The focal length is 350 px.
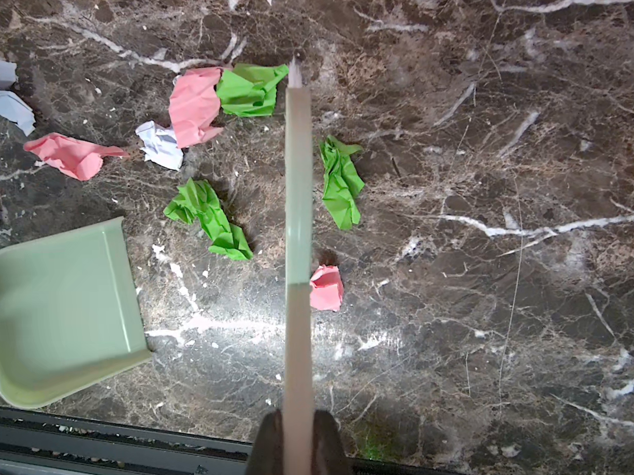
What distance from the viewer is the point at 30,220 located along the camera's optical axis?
12.57 inches

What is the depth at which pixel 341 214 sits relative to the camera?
28.4 cm

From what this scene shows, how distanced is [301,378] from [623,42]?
1.135ft

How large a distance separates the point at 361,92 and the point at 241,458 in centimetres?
34.4

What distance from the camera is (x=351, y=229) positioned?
0.308 m

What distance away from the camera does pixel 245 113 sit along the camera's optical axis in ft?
0.951

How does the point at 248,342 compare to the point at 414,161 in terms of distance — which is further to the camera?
the point at 248,342

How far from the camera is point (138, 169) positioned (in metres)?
0.308

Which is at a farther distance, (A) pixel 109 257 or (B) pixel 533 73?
(A) pixel 109 257

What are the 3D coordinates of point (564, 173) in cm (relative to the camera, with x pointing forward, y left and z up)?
(29.4, -19.7, 4.9)

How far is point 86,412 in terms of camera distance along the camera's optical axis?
0.348 meters

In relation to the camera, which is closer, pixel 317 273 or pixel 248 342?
pixel 317 273

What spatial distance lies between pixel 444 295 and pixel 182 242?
24.0cm

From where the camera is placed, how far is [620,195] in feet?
0.966

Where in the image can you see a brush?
(298, 179)

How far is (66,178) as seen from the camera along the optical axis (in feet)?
1.022

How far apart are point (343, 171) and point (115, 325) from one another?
0.254 metres

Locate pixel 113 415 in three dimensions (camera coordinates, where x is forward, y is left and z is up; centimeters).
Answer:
(34.7, 21.1, -17.2)
